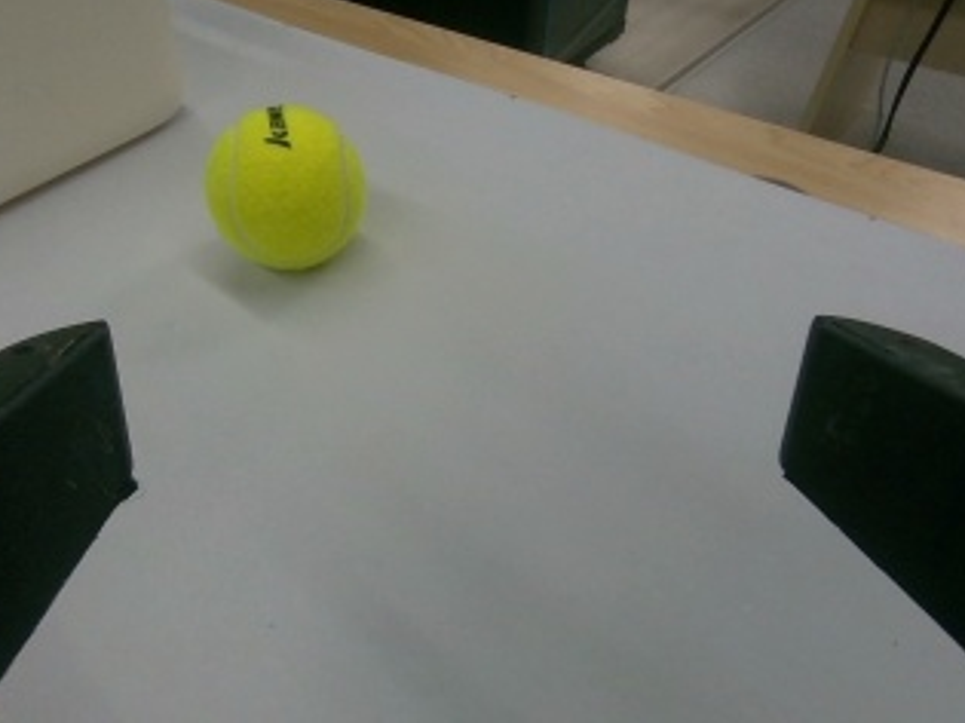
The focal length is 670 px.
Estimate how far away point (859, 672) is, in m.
0.175
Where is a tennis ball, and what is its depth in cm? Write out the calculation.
Position in the image: (283, 173)
Opposite edges: (284, 105), (284, 268)
Size in the image = 268 - 105 = 163 px
Physical size ≈ 6.4 cm
Depth = focal length * physical size / size in the image = 670 * 6.4 / 163 = 26.3 cm
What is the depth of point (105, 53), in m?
0.335
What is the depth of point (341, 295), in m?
0.286
